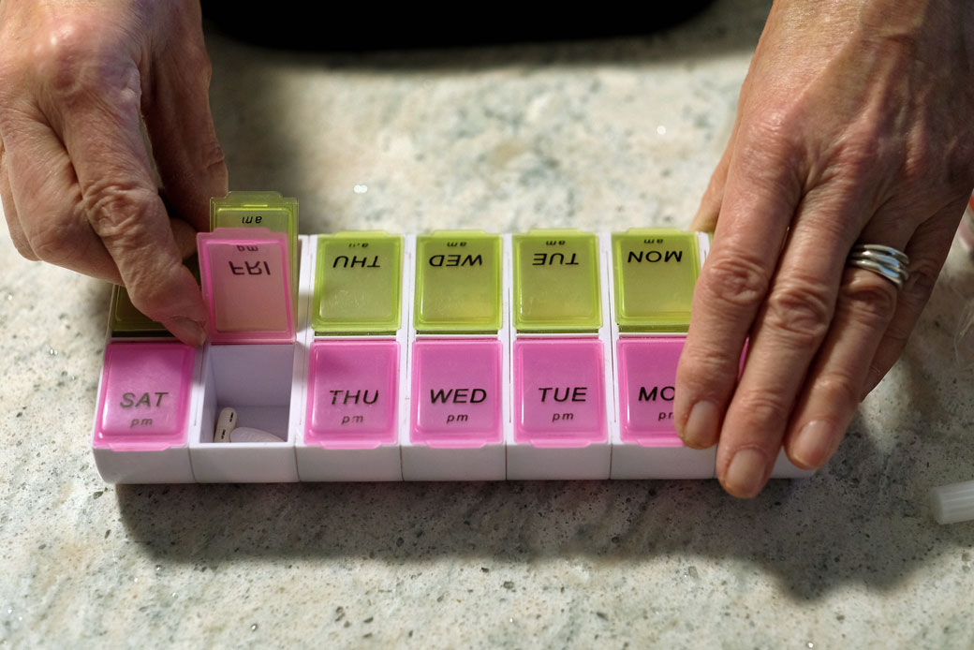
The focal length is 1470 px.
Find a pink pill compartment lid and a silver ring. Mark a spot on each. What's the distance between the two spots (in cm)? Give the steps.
Pink pill compartment lid: at (246, 286), depth ≈ 42.9 cm
Silver ring: at (881, 261), depth ≈ 41.7 cm
Offset across the image ≈ 18.2 cm
Depth offset = 42.9 − 41.7 = 1.2 cm
Straight-line distance = √(offset across the image² + depth offset²) = √(18.2² + 1.2²) = 18.2 cm
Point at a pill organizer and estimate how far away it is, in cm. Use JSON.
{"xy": [409, 358], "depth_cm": 43.3}
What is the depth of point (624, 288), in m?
0.443
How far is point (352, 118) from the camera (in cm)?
53.5
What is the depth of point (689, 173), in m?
0.516
